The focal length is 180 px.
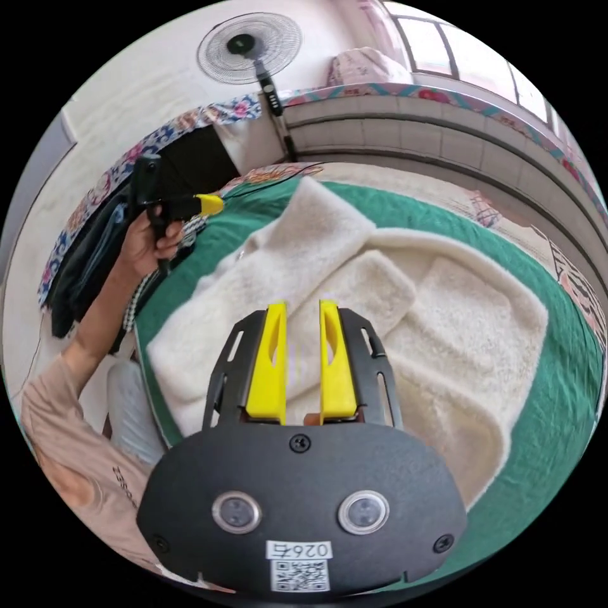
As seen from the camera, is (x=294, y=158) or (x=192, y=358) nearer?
(x=192, y=358)

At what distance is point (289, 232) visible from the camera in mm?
426

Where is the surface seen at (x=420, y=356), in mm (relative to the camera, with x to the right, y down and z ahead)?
(188, 76, 240)

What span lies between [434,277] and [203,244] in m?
0.80

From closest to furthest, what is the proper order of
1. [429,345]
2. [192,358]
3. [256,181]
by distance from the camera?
[429,345] < [192,358] < [256,181]

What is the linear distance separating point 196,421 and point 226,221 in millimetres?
755

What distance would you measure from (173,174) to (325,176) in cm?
100.2

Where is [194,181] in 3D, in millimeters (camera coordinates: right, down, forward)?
(-756, -883, 903)

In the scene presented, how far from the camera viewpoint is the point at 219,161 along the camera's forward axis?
93.9 centimetres

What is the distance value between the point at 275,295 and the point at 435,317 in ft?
0.96

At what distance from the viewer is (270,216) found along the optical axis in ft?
1.97

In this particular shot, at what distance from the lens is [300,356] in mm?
280

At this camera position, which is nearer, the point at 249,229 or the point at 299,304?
the point at 299,304

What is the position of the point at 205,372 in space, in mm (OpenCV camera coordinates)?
(-195, 126, 310)

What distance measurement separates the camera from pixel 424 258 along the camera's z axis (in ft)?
0.98

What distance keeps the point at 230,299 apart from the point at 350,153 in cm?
147.9

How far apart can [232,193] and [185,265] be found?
0.50 m

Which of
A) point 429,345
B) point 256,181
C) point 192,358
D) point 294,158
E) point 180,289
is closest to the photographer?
point 429,345

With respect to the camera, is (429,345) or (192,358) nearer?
(429,345)

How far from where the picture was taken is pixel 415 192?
456mm

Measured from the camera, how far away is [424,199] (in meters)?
0.43

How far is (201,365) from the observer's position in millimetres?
315

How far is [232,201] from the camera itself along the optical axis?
2.522ft
